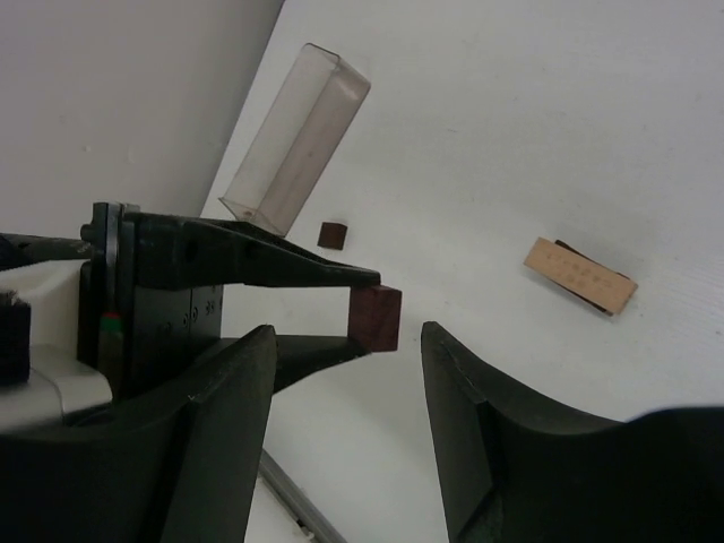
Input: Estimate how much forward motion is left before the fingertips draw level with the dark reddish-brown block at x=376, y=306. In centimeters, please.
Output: 4.2
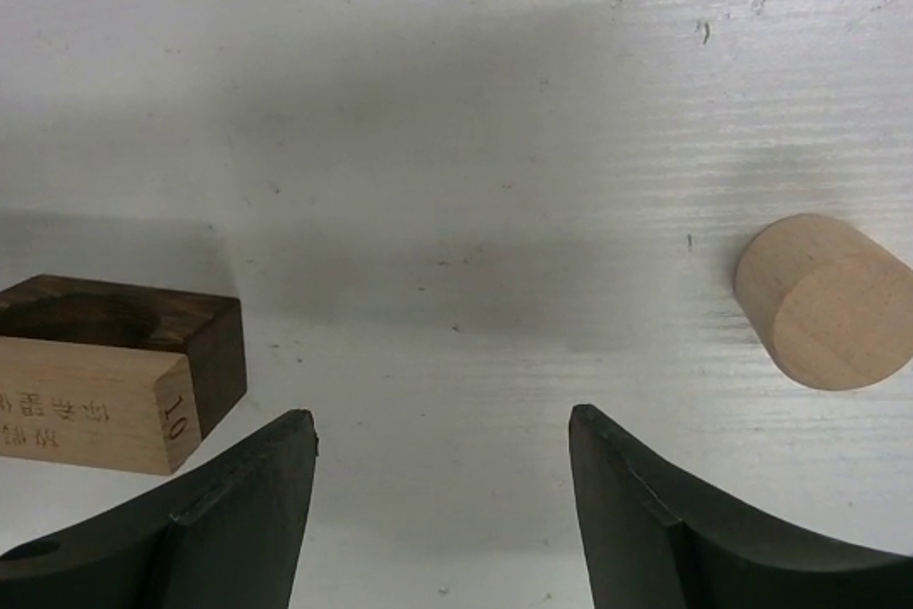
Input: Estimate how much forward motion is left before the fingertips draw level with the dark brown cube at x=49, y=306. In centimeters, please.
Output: 3.1
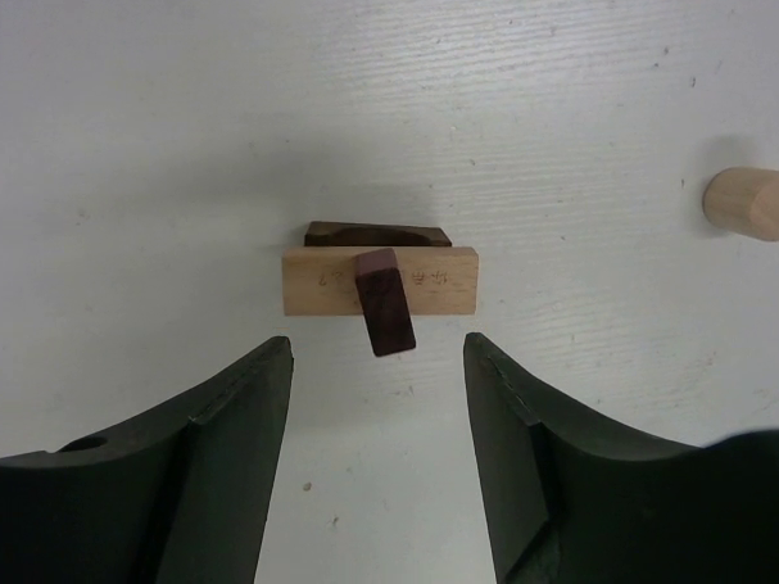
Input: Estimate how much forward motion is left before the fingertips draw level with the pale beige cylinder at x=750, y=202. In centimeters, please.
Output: 7.8
